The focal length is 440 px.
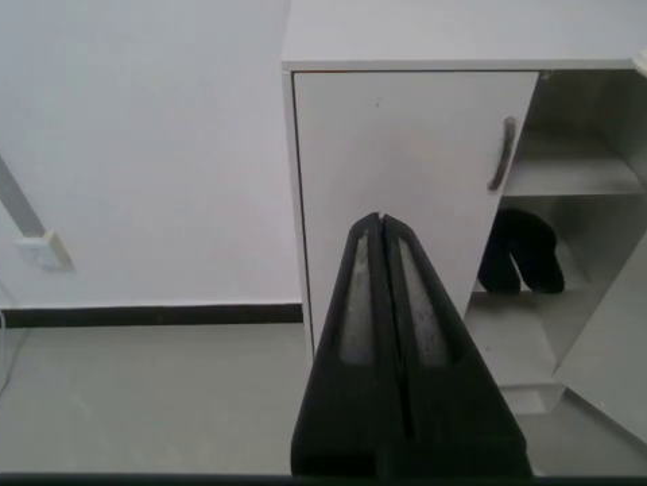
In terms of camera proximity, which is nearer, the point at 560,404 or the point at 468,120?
the point at 468,120

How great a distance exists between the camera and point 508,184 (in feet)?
1.931

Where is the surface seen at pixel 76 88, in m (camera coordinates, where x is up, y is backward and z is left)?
(0.235, -0.693, 0.375)

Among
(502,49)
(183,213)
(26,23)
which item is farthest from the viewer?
(183,213)

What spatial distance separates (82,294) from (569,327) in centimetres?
100.7

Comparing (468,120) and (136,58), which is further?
(136,58)

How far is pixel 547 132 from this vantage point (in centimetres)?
68.8

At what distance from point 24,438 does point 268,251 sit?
610 mm

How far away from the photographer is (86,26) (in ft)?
2.085

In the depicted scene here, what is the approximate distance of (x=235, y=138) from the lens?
0.747m

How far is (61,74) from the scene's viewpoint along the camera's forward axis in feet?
2.234

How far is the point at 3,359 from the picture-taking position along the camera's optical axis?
1.032 metres

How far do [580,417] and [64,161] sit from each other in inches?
43.61

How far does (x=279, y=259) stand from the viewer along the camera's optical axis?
0.939 m

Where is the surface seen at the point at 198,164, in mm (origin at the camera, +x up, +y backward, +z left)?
(137, -780, 215)

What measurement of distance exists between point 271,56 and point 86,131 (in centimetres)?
33.5

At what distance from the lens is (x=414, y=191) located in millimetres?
489

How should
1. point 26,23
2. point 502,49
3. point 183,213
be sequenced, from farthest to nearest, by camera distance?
point 183,213 > point 26,23 > point 502,49

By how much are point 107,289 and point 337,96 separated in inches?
31.57

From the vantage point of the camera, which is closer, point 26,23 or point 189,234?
point 26,23

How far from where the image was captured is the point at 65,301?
1.026 meters

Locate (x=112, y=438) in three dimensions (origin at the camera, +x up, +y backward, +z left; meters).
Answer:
(-0.388, -0.895, 0.419)

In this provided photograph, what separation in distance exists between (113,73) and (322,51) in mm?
426
